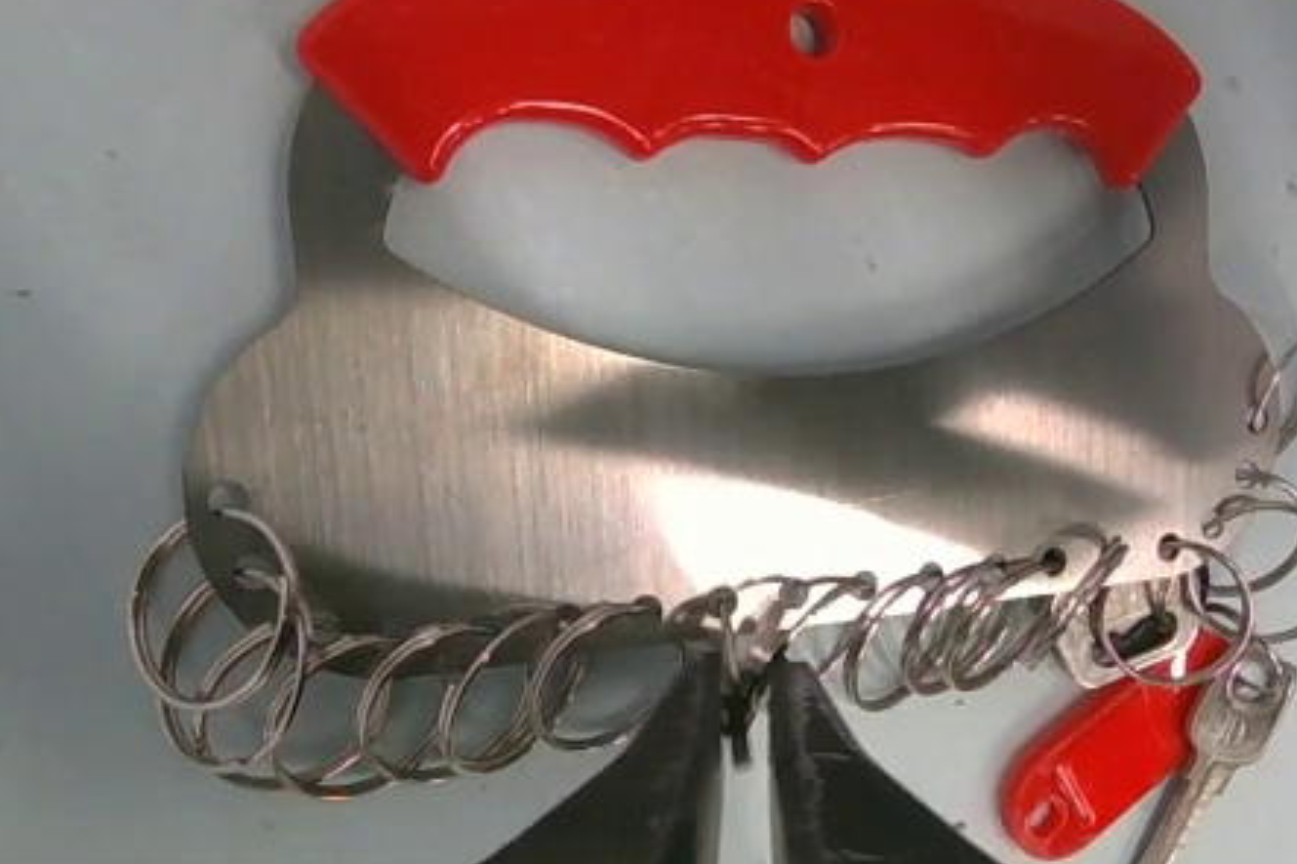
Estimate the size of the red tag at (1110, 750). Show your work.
Real size ≈ 3.8 cm
Opposite edges: (1008, 834), (1185, 690)
Apparent size = sqrt((1185 - 1008)^2 + (834 - 690)^2) = 228 px
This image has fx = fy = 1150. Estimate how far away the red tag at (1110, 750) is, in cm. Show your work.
Distance = focal length * real size / apparent size = 1150 * 3.8 / 228 = 19.2 cm
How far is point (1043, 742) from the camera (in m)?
0.181
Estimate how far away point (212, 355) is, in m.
0.128
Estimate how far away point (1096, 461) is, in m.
0.168
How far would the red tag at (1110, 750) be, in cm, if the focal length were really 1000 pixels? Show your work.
Distance = focal length * real size / apparent size = 1000 * 3.8 / 228 = 16.7 cm
